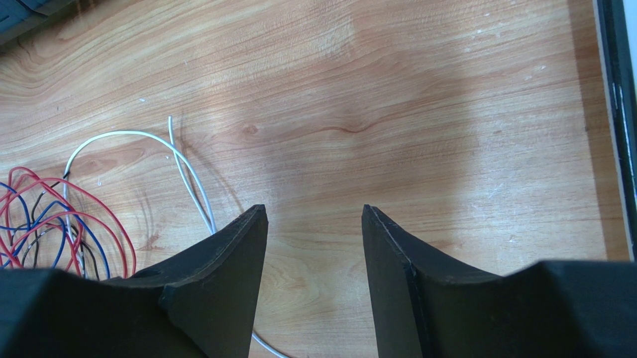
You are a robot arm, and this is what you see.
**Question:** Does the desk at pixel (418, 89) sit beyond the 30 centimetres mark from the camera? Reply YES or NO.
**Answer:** NO

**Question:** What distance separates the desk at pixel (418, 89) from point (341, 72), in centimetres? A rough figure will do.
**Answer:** 4 centimetres

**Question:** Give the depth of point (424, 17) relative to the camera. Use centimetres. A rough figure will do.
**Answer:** 14 centimetres

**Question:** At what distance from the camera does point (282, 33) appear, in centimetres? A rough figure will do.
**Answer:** 16 centimetres

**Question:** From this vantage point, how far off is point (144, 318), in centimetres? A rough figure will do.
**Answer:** 5 centimetres

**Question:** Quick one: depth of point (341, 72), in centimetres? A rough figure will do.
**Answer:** 16 centimetres

